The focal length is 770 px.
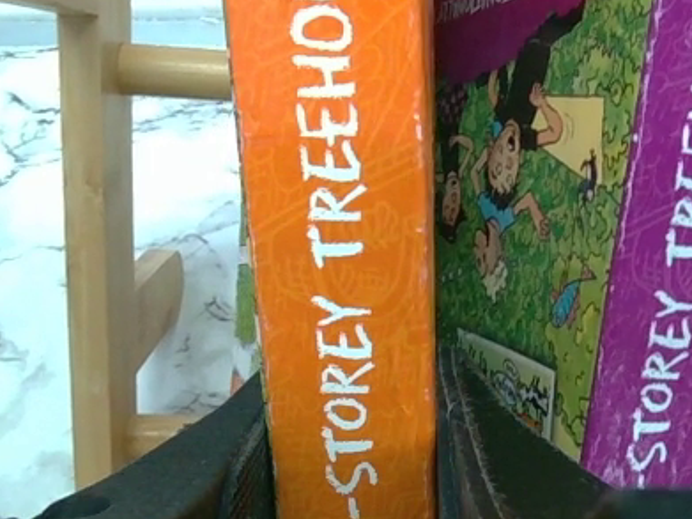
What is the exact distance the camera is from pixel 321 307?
0.092 m

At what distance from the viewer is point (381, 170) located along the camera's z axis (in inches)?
3.44

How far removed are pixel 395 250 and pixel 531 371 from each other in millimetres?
41

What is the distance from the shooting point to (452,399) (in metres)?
0.110

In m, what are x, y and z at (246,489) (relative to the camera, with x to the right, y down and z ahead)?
(-0.011, 0.025, 0.084)

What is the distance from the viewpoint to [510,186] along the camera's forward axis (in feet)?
0.405

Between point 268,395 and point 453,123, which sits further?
point 453,123

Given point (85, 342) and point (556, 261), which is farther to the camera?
point (85, 342)

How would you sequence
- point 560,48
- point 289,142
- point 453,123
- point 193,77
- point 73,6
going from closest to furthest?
point 289,142, point 560,48, point 453,123, point 73,6, point 193,77

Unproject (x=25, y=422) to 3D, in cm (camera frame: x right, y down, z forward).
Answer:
(-12.0, 6.2, 29.9)

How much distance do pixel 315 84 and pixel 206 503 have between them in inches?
1.77

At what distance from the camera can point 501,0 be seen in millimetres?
123

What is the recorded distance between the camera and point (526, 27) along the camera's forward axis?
0.382 ft

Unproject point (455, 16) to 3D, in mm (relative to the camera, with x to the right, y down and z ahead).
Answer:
(20, -44, 139)

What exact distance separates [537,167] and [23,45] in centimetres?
35.6

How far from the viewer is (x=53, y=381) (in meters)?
0.307

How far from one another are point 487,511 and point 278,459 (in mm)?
34

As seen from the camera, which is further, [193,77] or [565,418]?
[193,77]

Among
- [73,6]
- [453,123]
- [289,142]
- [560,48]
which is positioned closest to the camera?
[289,142]

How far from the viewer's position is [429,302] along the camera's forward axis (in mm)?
93

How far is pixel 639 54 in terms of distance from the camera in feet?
0.299

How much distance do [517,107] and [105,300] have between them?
149 mm

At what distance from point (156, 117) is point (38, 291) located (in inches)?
4.02
